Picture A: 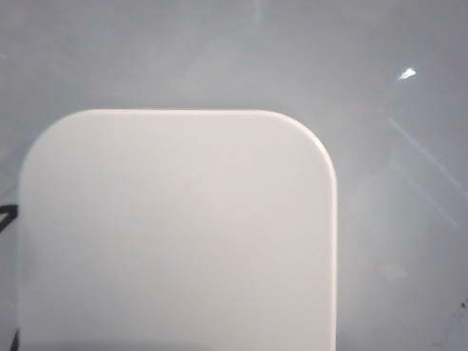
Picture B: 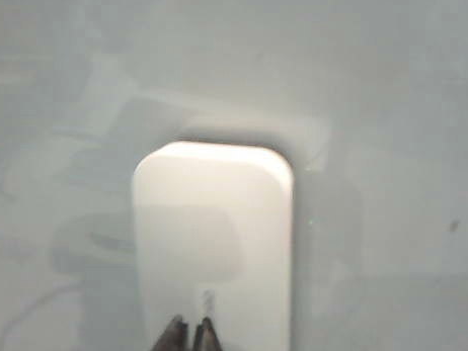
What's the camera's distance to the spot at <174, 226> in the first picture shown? 8.5 cm
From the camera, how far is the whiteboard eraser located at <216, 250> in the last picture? 18.1 cm
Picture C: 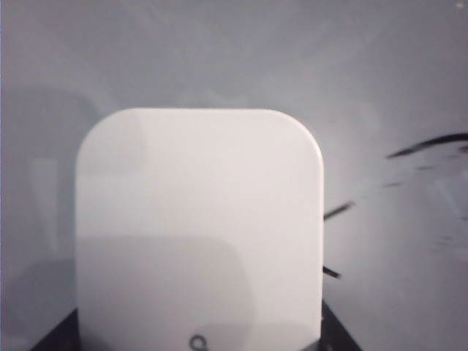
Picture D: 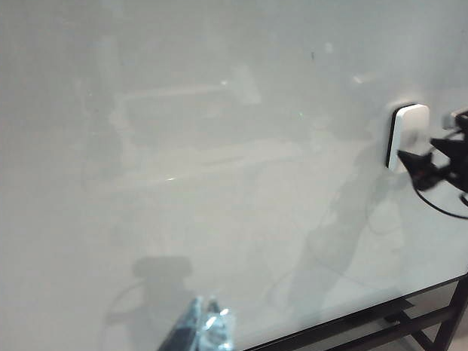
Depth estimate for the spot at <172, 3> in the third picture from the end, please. 16.8 cm
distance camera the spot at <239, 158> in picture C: 8.6 cm
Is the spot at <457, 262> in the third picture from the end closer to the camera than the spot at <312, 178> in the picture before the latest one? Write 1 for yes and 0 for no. 0
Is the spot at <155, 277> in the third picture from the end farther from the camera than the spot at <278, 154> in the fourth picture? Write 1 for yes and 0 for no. 0
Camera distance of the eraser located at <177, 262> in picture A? 8.5 cm
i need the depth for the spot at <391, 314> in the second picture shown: 19.8 cm
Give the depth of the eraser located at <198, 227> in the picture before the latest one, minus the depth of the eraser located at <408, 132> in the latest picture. -52.9 cm
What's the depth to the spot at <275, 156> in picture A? 8.7 cm
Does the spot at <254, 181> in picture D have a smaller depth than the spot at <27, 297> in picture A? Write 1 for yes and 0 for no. 0
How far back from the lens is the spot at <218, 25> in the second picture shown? 16.8 cm
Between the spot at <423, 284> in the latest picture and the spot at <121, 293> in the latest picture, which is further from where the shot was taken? the spot at <423, 284> in the latest picture
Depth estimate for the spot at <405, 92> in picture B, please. 16.2 cm
